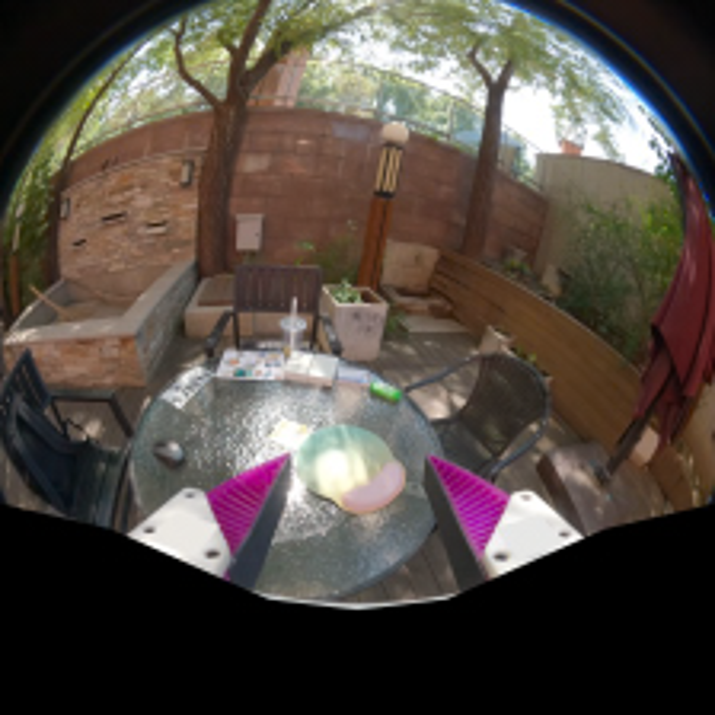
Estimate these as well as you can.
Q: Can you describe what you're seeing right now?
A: I see an outdoor patio with a round glass table holding various items, dark chairs around it, trees, and a reddish wall behind, with my two magenta-and-white gripper fingers in front.
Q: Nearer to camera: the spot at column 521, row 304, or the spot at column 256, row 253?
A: The spot at column 521, row 304 sits closer.
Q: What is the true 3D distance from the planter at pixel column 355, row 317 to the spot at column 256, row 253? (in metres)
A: That's roughly 2.05 m.
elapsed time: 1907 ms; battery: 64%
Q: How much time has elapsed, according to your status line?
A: The elapsed time is 1907 ms.
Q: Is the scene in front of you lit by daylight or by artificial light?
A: It is lit by daylight, with bright sun coming through the trees.
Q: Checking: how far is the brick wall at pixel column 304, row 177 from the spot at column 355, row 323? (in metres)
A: That's roughly 2.24 m.
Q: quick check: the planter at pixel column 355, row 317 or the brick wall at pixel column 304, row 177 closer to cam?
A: Looks like the planter.
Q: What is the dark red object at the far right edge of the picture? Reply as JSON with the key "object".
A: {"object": "folded patio umbrella"}
